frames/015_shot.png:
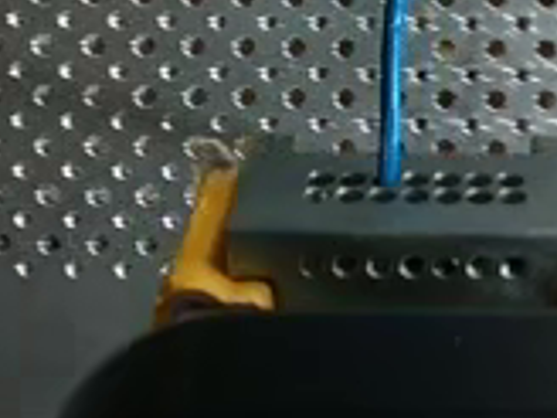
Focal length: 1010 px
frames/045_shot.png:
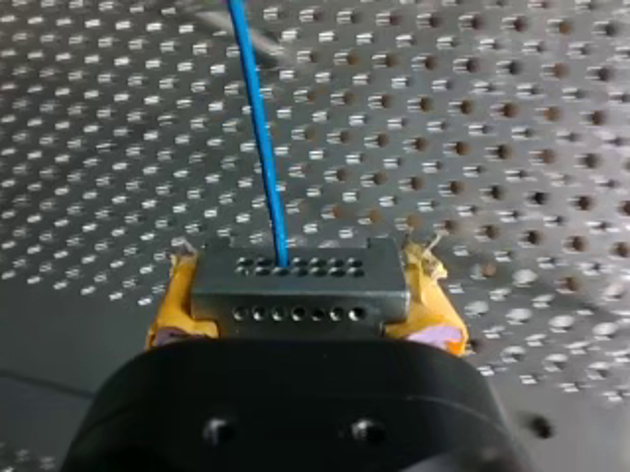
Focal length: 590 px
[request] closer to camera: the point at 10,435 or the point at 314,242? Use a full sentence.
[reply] Depth-wise, of the point at 10,435 and the point at 314,242, the nearer is the point at 314,242.
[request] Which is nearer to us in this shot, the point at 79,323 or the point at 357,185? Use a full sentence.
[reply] Between the point at 79,323 and the point at 357,185, the one that comes first in depth is the point at 357,185.
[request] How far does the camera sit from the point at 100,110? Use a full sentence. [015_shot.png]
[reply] The camera depth at the point at 100,110 is 16.5 in.
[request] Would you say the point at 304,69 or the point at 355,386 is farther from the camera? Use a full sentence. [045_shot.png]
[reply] Seen from the camera, of the point at 304,69 and the point at 355,386 the further one is the point at 304,69.
